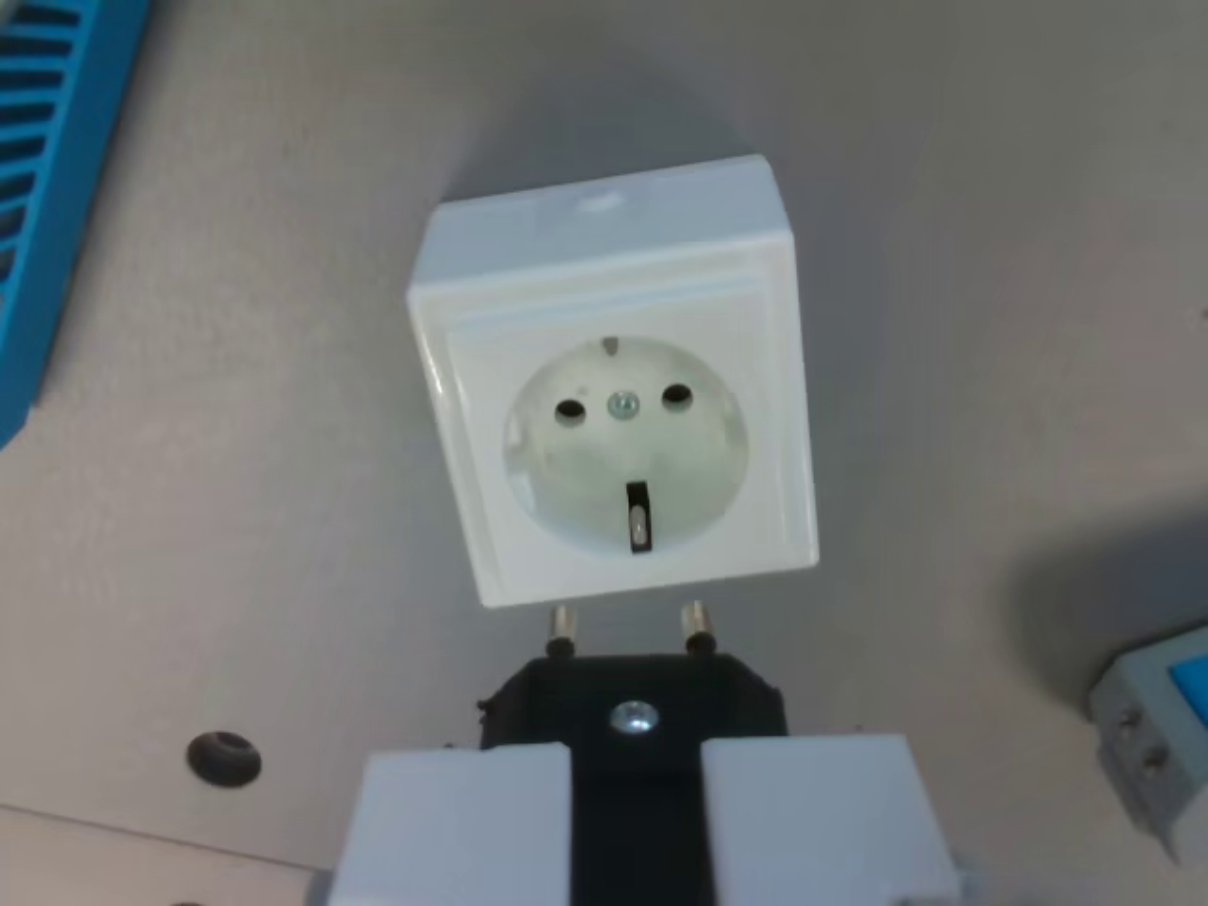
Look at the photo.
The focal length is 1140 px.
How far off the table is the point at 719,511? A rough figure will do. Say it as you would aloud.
fifty-two millimetres
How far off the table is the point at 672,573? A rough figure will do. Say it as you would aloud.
fifty-two millimetres
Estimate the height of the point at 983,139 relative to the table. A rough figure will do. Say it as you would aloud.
zero millimetres
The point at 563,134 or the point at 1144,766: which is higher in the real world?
the point at 1144,766
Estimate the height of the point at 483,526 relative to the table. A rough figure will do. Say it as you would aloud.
fifty-two millimetres
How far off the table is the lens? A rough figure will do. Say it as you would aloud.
two hundred nineteen millimetres
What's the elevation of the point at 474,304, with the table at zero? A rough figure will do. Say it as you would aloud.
fifty millimetres
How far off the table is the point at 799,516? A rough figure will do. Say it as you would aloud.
fifty-one millimetres
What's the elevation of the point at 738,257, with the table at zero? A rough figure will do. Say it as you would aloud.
forty-nine millimetres
